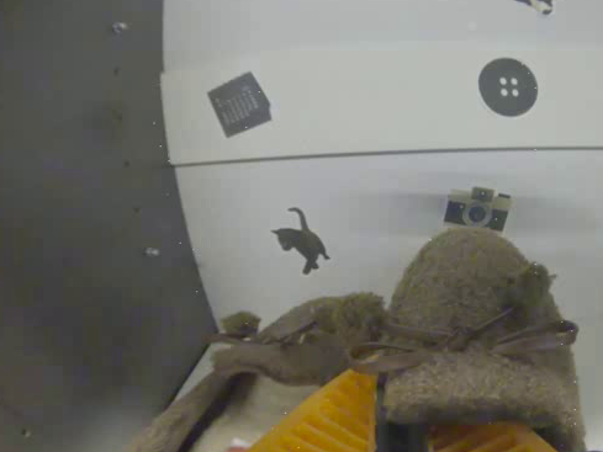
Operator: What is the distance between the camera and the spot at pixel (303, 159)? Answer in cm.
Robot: 28.1 centimetres
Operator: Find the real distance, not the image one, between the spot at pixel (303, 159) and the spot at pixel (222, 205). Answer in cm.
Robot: 7.7 centimetres
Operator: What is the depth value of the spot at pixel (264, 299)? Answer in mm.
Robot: 339 millimetres
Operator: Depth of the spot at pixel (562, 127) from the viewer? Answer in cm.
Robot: 22.8 centimetres
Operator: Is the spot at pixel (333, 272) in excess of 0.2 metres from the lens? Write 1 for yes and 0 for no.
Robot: 1
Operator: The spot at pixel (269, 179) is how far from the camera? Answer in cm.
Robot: 29.3 centimetres
